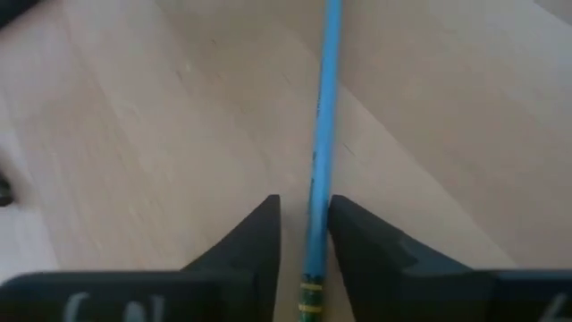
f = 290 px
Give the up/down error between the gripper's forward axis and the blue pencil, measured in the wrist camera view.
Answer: Estimate: 0.2 inches down.
